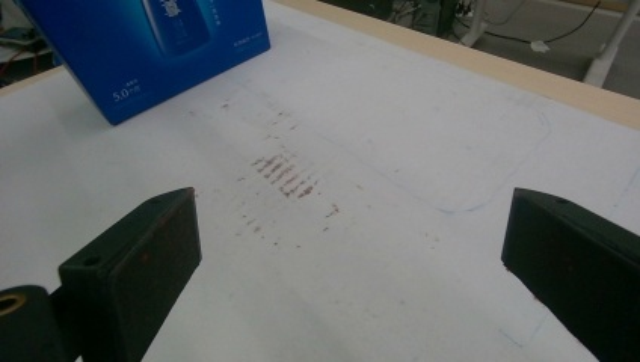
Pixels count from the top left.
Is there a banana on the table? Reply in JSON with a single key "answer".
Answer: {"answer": "no"}
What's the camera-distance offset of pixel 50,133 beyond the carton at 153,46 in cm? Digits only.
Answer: 6.4
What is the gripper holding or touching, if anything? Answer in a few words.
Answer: Nothing, it's empty.
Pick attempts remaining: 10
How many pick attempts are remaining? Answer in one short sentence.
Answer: There are 10 pick attempts remaining.
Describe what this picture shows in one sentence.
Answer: Two dark gripper fingers are open above a scuffed white tabletop, with a blue box standing near the upper left.
